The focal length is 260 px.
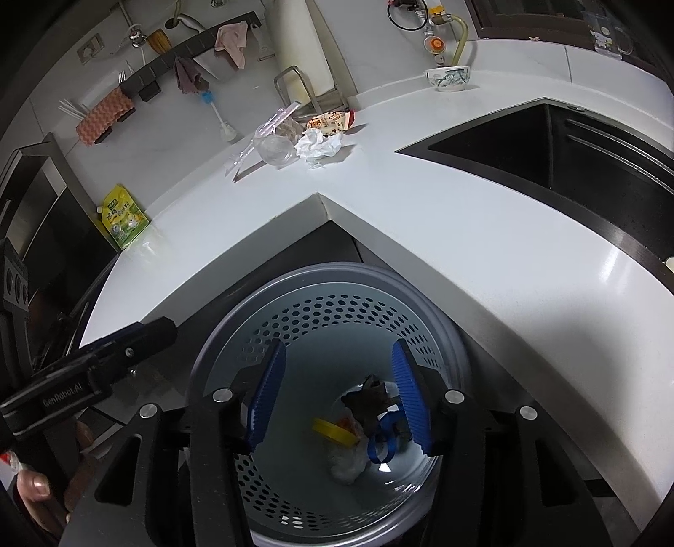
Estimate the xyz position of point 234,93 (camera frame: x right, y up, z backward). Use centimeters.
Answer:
(-29.9, 56.1, -55.0)

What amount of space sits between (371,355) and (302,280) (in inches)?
6.18

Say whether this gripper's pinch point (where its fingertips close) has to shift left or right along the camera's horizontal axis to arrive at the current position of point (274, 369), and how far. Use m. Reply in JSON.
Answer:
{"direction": "left", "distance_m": 0.027}

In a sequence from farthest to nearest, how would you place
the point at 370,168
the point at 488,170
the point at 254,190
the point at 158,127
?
1. the point at 158,127
2. the point at 254,190
3. the point at 370,168
4. the point at 488,170

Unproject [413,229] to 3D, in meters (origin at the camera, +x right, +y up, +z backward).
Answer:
(0.046, 0.035, -0.153)

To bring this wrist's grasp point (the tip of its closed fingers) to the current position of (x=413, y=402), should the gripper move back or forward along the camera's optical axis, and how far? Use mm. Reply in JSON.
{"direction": "back", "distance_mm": 47}

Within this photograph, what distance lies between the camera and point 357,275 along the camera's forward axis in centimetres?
24.3

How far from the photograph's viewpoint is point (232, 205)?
0.325 m

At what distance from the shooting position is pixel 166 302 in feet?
0.746

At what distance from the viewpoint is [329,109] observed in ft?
1.702

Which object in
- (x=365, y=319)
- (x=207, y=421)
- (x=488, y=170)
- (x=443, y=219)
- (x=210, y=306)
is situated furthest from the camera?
(x=365, y=319)

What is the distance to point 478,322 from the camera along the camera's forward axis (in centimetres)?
11.4

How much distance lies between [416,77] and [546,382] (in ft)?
2.437

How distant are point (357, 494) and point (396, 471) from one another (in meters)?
0.069

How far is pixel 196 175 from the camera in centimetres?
63.7

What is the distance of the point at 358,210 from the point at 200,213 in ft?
1.041

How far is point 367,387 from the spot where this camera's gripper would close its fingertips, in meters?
0.306

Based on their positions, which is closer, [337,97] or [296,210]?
[296,210]

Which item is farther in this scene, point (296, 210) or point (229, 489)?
point (296, 210)

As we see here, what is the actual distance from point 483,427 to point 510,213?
131 millimetres

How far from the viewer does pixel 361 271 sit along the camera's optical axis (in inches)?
9.31

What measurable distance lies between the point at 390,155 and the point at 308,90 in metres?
0.398

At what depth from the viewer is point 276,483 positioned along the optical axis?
235 millimetres

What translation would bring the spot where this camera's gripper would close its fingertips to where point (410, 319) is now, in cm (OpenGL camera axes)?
(6.3, 0.7, -9.6)

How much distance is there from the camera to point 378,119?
0.383 metres

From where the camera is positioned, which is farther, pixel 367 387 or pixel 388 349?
pixel 367 387

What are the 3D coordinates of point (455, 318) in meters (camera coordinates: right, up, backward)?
(0.067, -0.018, -0.137)
